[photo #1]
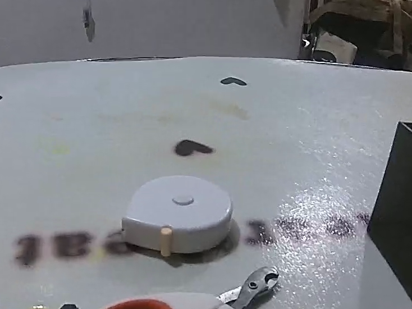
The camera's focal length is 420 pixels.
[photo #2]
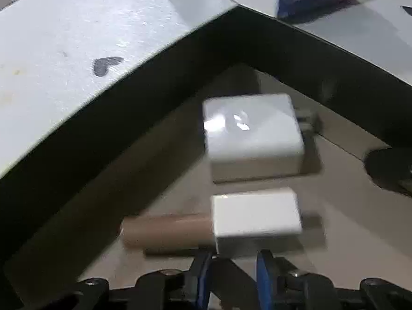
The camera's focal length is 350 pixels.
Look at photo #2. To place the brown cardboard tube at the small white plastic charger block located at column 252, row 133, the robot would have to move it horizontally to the right in the image.
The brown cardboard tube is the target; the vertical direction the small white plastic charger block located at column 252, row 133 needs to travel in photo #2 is down.
